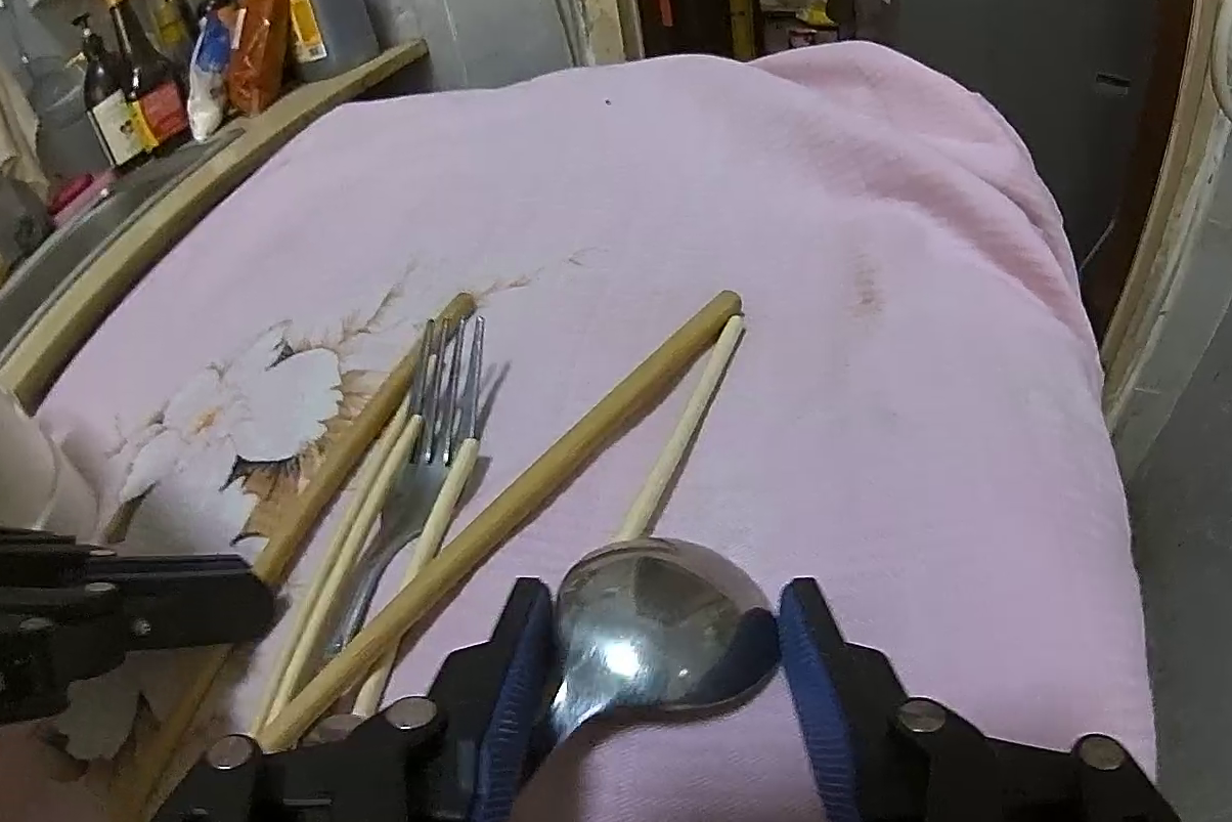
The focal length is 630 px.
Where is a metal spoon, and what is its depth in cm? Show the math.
Pixel: (660, 624)
Edges: (559, 650), (768, 603)
Size in pixels = √((768 - 559)² + (650 - 603)²) = 214 px
Actual size ≈ 4.0 cm
Depth = focal length × actual size / size in pixels = 630 × 4.0 / 214 = 11.8 cm
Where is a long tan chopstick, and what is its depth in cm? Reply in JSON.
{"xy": [671, 361], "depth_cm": 17.3}
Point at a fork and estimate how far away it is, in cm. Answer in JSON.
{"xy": [444, 393], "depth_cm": 18.1}
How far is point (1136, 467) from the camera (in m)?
0.835
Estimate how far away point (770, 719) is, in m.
0.108
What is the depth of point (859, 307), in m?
0.177
